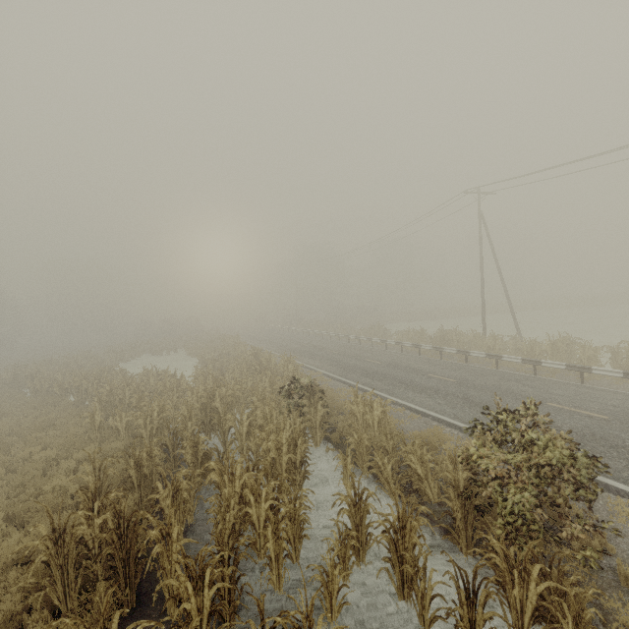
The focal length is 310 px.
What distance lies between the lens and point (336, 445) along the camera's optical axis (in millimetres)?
10820

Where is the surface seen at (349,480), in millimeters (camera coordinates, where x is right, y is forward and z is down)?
(900, 8109, 4270)

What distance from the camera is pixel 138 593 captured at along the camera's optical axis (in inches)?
229

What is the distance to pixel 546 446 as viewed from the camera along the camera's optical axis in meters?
5.38

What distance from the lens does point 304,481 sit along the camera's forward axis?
845 centimetres

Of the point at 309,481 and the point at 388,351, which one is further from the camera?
the point at 388,351

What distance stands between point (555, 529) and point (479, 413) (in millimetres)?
6080

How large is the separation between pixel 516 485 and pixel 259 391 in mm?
9623

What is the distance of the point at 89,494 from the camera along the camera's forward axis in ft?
19.1

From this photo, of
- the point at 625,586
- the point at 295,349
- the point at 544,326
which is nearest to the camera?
the point at 625,586

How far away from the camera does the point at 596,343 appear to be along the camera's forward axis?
2520cm

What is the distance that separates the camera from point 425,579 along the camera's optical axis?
4.71 meters

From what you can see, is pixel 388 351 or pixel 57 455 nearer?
pixel 57 455

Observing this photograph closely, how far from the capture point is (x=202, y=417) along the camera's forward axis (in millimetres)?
12203

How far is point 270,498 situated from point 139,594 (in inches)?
108

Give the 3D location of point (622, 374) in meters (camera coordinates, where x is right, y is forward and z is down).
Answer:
(12.27, 12.52, 2.41)

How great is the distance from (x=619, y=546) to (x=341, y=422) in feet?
23.9

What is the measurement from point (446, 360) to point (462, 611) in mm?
18123

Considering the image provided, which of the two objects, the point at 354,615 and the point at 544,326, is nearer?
the point at 354,615

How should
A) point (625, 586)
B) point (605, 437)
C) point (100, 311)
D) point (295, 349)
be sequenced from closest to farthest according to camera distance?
point (625, 586) < point (605, 437) < point (295, 349) < point (100, 311)
